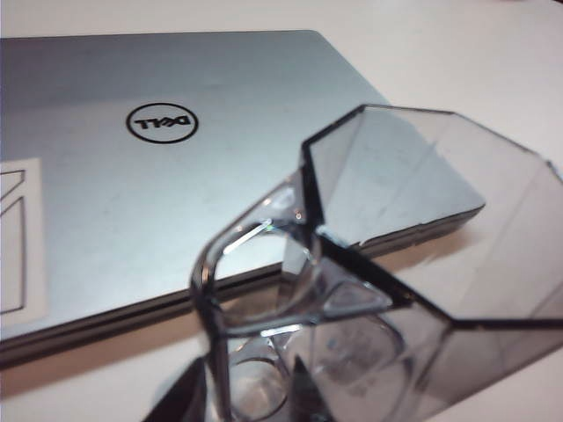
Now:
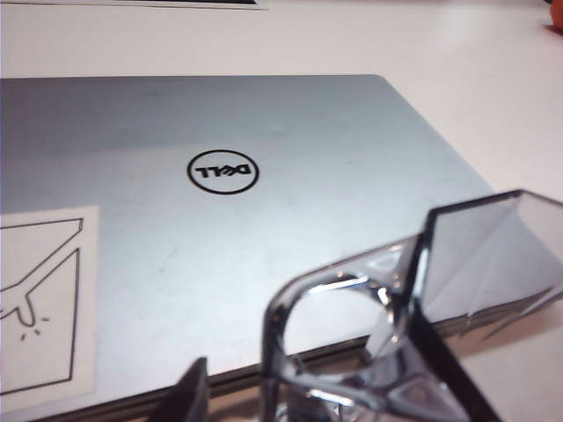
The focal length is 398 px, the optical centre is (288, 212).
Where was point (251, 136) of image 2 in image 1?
[189, 90]
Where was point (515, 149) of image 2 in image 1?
[442, 98]
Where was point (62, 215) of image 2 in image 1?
[5, 168]
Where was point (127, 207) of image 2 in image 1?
[68, 159]
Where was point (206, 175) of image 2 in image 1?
[145, 127]
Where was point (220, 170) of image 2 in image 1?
[159, 122]
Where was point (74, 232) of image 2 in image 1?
[17, 182]
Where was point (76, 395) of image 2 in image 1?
[30, 320]
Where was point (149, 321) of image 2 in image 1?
[96, 256]
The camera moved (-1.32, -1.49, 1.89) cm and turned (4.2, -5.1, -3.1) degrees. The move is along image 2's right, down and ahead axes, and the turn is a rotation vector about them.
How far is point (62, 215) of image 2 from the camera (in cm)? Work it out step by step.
In image 1: (5, 168)
Lens distortion: small
Corrected for the turn = (5, 168) rotated by (-4.2, 5.1, 3.1) degrees = (59, 186)
Shift in y = 186 - 215 = -29 px
Pixels from centre = 186 - 212 = -26 px
Depth = (focal length * move down - pixels from centre * move ahead) / shift = (398 * (-1.49) - (-26) * 1.89) / (-29) = (-593.02 - (-49.14)) / (-29) = -543.88 / (-29) = 18.8 cm
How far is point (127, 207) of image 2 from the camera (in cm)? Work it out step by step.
In image 1: (68, 159)
Lens distortion: small
Corrected for the turn = (68, 159) rotated by (-4.2, 5.1, 3.1) degrees = (116, 180)
Shift in y = 180 - 207 = -27 px
Pixels from centre = 180 - 212 = -32 px
Depth = (focal length * move down - pixels from centre * move ahead) / shift = (398 * (-1.49) - (-32) * 1.89) / (-27) = (-593.02 - (-60.48)) / (-27) = -532.54 / (-27) = 19.7 cm
